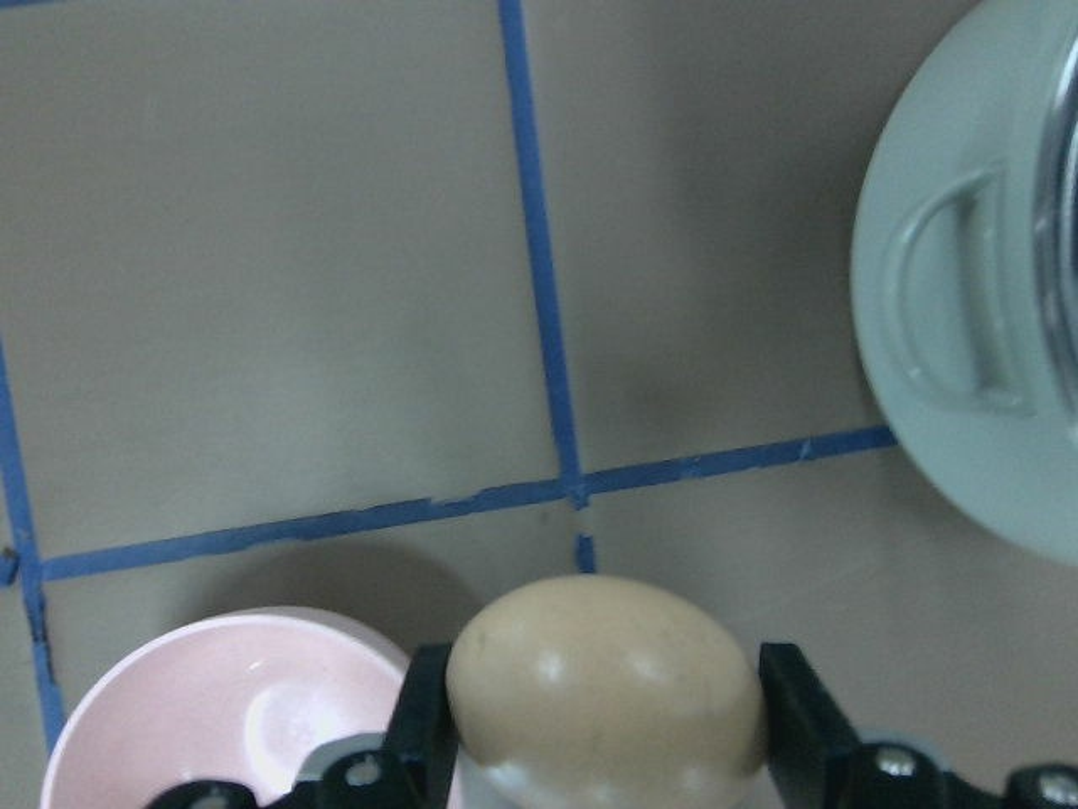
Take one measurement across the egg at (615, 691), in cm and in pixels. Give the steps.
Actual size ≈ 5.6 cm
Edge pixels: (448, 691), (760, 691)
Apparent size = 760 - 448 = 312 px
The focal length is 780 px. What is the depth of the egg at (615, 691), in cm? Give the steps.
Depth = focal length × actual size / apparent size = 780 × 5.6 / 312 = 14.0 cm
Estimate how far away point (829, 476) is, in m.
0.35
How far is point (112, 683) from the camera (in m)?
0.29
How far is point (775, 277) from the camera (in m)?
0.34
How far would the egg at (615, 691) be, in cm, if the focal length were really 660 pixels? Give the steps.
Depth = focal length × actual size / apparent size = 660 × 5.6 / 312 = 11.8 cm
